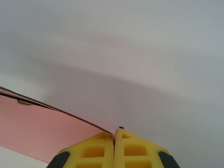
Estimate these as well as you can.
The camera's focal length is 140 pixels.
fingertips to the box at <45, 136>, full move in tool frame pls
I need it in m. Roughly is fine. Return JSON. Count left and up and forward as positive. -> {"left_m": 0.06, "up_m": -0.02, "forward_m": 0.02}
